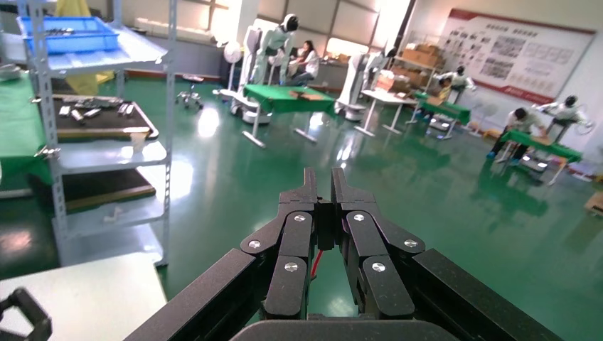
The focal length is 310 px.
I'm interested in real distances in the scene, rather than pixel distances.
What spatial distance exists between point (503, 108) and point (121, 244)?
7942 mm

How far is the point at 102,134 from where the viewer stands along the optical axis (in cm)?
158.8

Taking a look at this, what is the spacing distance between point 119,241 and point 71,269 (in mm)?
985

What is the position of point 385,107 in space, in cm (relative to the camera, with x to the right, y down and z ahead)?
(211.1, -171.5, 799.5)

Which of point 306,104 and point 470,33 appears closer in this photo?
point 306,104

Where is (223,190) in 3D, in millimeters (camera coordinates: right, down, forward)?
(-733, 146, 2837)

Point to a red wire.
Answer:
(317, 259)

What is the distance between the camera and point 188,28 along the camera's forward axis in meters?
5.539

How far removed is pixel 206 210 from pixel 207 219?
0.113 m

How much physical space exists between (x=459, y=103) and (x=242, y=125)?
569.6 centimetres

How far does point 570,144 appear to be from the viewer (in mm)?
6135

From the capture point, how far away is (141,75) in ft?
17.767

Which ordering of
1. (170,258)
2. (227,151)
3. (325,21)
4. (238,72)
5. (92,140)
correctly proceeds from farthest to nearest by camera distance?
1. (325,21)
2. (238,72)
3. (227,151)
4. (170,258)
5. (92,140)

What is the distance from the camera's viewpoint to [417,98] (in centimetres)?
654.3

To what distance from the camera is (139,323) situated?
88.3cm

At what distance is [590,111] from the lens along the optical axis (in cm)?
610.5

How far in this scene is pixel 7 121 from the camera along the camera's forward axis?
132.7 cm

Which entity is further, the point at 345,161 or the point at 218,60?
the point at 218,60
